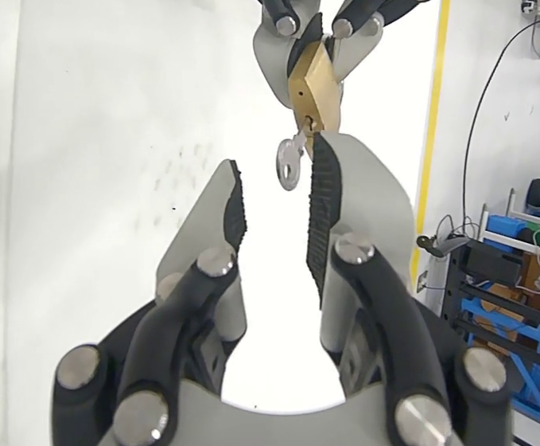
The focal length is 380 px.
- measured depth of the brass lock near (x=317, y=94) (mm): 156
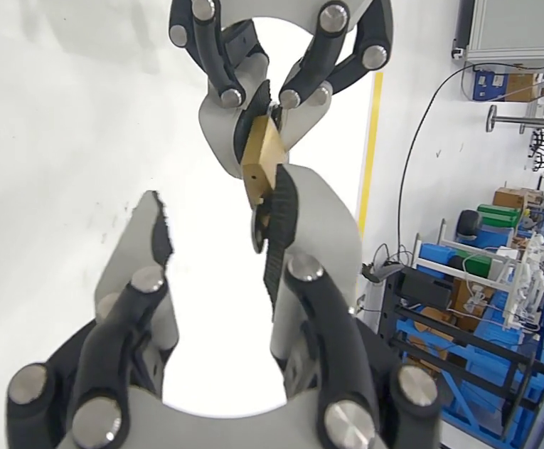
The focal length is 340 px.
- measured depth of the lock near (x=260, y=158) (mm): 134
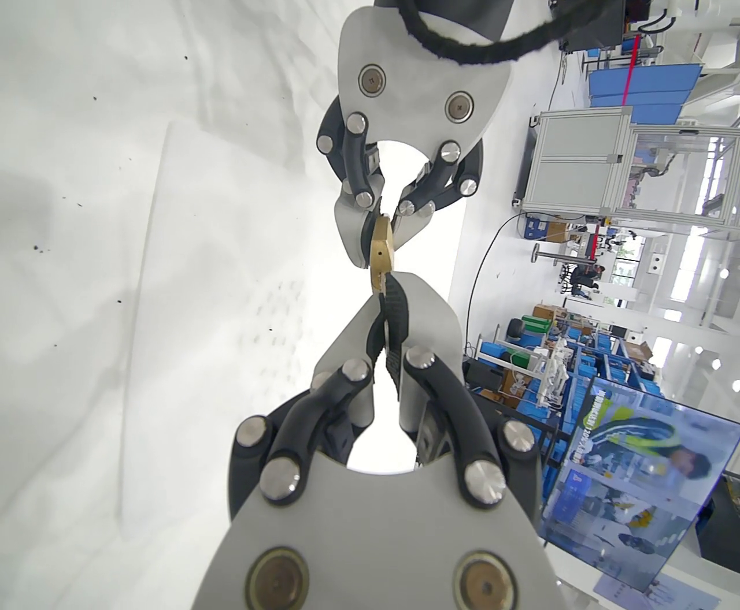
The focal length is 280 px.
- measured depth of the lock near (x=382, y=248) (mm): 159
